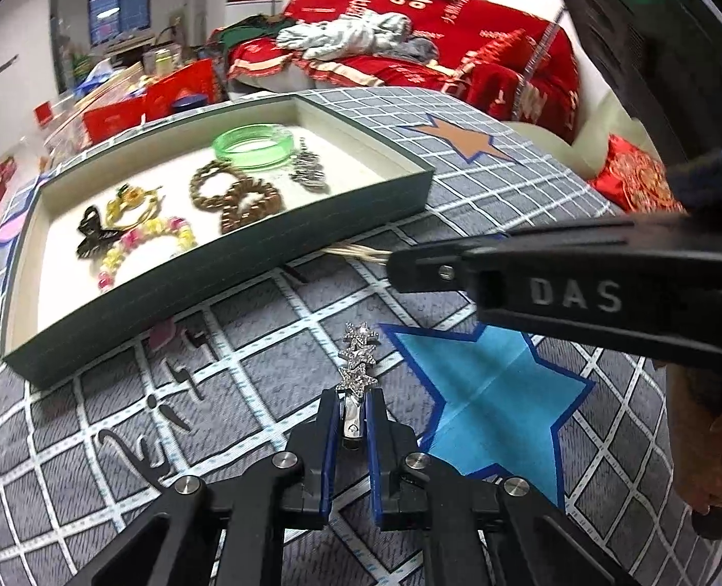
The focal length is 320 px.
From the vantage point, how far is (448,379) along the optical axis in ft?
0.475

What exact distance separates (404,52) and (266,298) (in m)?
1.670

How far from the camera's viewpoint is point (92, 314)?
0.349ft

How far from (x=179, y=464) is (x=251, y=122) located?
31.6 cm

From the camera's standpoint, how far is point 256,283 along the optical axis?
16.7cm

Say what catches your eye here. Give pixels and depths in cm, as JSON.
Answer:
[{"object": "tray", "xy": [216, 274], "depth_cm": 14.8}, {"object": "blue star", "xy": [494, 392], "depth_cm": 14.2}, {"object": "silver star hair clip", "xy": [359, 356], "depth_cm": 14.6}]

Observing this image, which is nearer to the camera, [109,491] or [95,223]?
[109,491]

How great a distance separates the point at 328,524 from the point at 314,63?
1.706 meters

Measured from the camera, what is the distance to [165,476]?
0.314ft

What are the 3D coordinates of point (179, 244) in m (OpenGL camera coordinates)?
(-0.105, 0.030, -0.161)

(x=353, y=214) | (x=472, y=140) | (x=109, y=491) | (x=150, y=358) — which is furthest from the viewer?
(x=472, y=140)

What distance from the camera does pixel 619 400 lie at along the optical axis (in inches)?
5.75

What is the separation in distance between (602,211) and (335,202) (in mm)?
376

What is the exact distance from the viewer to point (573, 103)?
3.406 ft

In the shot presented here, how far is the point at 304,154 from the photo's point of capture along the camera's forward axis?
0.815 ft

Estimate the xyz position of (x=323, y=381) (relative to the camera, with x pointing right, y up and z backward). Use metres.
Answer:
(-0.017, -0.039, -0.137)

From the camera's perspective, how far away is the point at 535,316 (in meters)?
0.061

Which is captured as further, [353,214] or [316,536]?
[353,214]
